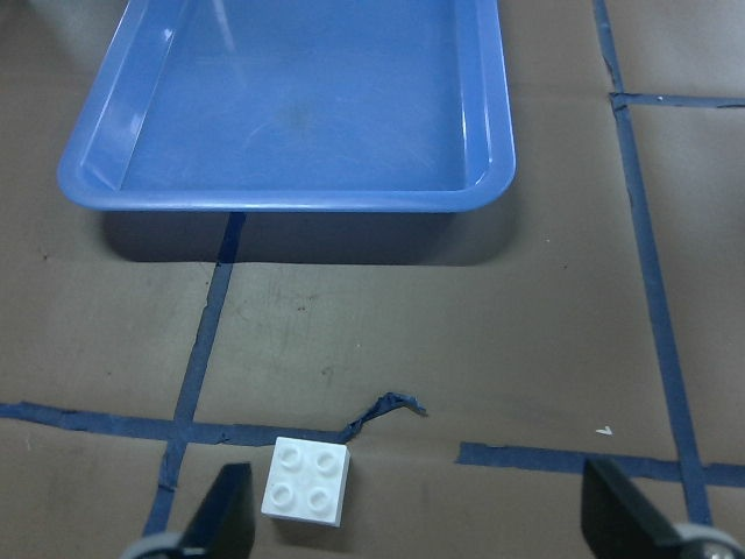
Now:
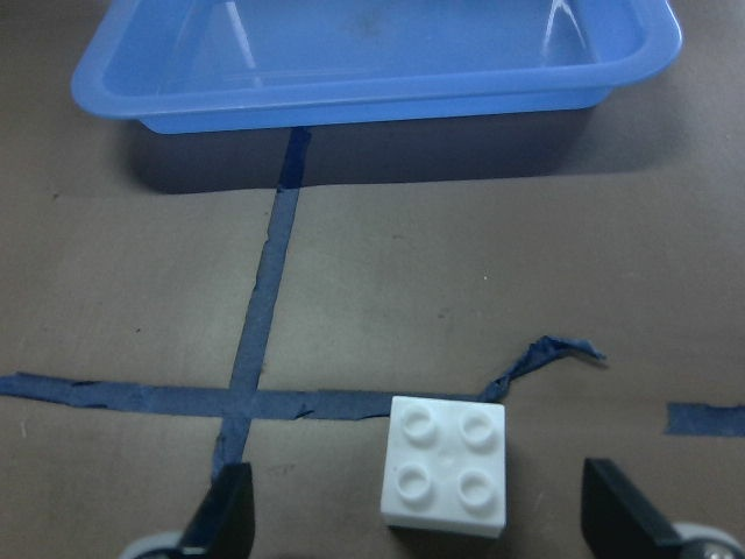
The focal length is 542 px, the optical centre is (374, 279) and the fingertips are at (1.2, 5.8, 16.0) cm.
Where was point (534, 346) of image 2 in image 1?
[382, 399]
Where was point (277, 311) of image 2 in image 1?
[210, 363]
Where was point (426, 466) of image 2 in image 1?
[291, 485]
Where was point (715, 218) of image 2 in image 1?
[523, 308]
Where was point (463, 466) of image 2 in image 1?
[315, 485]
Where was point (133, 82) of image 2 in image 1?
[104, 175]
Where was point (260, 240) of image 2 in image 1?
[201, 305]
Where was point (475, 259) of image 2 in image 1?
[353, 330]
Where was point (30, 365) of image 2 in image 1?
[31, 396]
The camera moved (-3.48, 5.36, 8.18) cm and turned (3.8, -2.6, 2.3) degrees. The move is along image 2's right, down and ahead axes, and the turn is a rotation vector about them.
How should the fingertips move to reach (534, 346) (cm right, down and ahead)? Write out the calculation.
Match in image 1: (382, 399)
Lens distortion: small
Without the rotation = (382, 399) rotated by (-3.8, 2.6, -2.3) degrees = (413, 437)
Parallax in x = 413 - 534 = -121 px
Pixels from centre = 413 - 374 = 39 px
Depth = (focal length * move right - pixels from centre * move ahead) / parallax = (542 * (-3.48) - 39 * 8.18) / (-121) = (-1886.16 - 319.02) / (-121) = -2205.18 / (-121) = 18.2 cm
Right of the camera = (x - centre x) * depth / focal length = (534 - 374) * 18.2 / 542 = 5.4 cm
Down from the camera = (y - centre y) * depth / focal length = (346 - 279) * 18.2 / 542 = 2.2 cm
From the fingertips = (right, down, depth) - fingertips = (5.4, 2.2, 18.2) - (1.2, 5.8, 16.0) = (4.2, -3.6, 2.2) cm
Between the fingers? no
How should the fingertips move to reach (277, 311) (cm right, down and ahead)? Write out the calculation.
Match in image 1: (210, 363)
Lens distortion: small
Without the rotation = (210, 363) rotated by (-3.8, 2.6, -2.3) degrees = (239, 405)
Parallax in y = 405 - 311 = 94 px
Pixels from centre = 405 - 279 = 126 px
Depth = (focal length * move down - pixels from centre * move ahead) / parallax = (542 * 5.36 - 126 * 8.18) / 94 = (2905.12 - 1030.68) / 94 = 1874.44 / 94 = 19.9 cm
Right of the camera = (x - centre x) * depth / focal length = (277 - 374) * 19.9 / 542 = -3.6 cm
Down from the camera = (y - centre y) * depth / focal length = (311 - 279) * 19.9 / 542 = 1.2 cm
From the fingertips = (right, down, depth) - fingertips = (-3.6, 1.2, 19.9) - (1.2, 5.8, 16.0) = (-4.8, -4.6, 3.9) cm
Between the fingers? no
